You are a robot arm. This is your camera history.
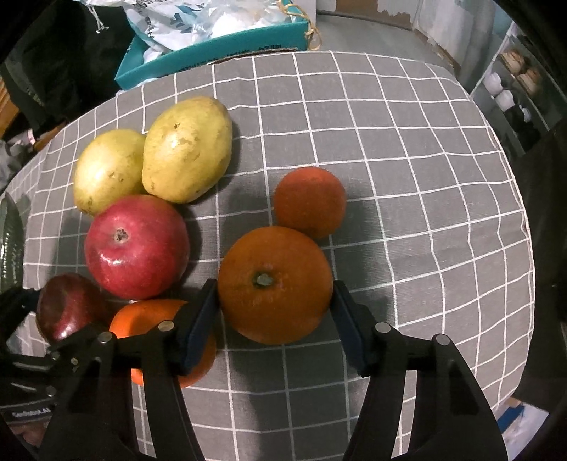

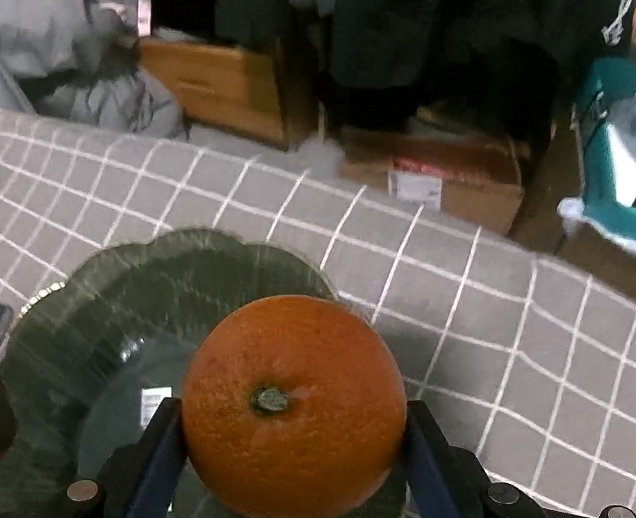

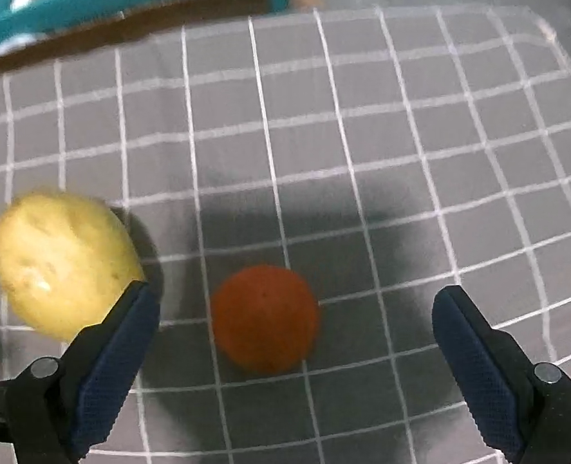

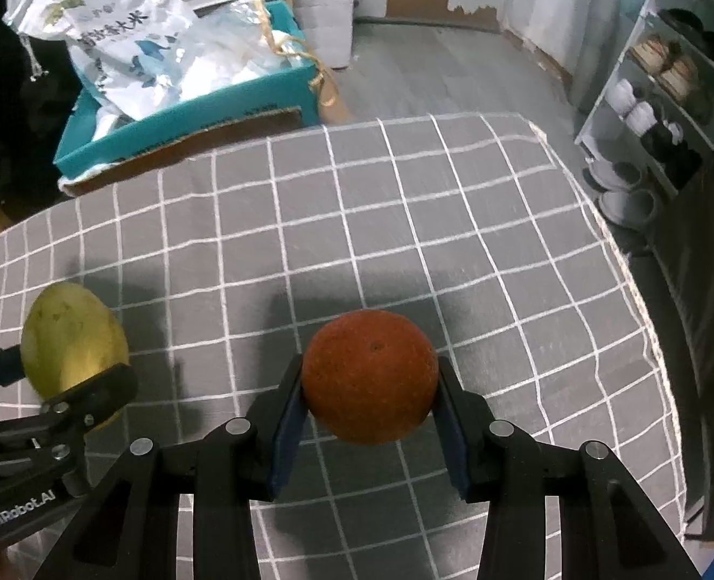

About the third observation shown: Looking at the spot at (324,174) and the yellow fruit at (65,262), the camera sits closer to the yellow fruit at (65,262).
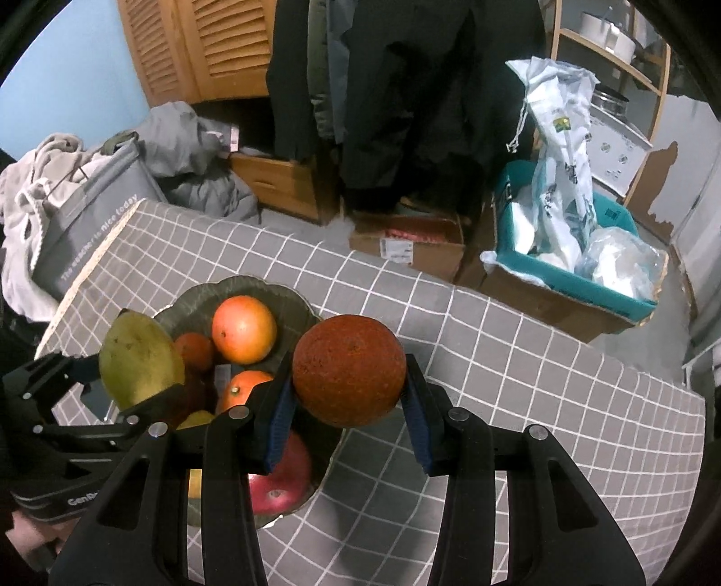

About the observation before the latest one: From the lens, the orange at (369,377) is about 8.9 centimetres away.
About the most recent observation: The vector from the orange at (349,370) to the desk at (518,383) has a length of 22.7 centimetres.
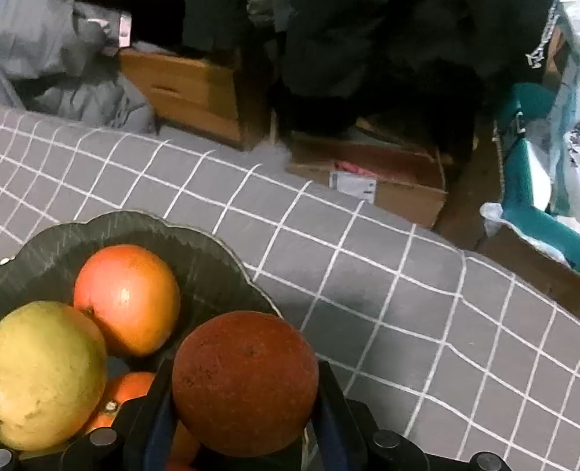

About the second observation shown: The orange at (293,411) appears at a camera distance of 8.8 centimetres.
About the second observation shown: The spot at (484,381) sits 20.5 centimetres from the camera.
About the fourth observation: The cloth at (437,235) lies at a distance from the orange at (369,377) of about 13.3 centimetres.
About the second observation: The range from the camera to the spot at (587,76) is 39.2 centimetres.
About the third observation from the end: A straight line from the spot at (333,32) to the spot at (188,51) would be 69.3 centimetres long.
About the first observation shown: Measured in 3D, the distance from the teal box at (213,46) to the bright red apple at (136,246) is 33.4 centimetres.
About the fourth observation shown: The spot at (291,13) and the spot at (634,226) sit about 88.2 centimetres from each other.
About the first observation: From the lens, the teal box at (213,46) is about 24.7 centimetres away.
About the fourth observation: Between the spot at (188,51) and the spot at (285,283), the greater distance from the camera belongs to the spot at (188,51).
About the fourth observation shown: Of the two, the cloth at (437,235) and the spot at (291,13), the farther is the spot at (291,13).
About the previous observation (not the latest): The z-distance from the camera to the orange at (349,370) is 8.9 centimetres.
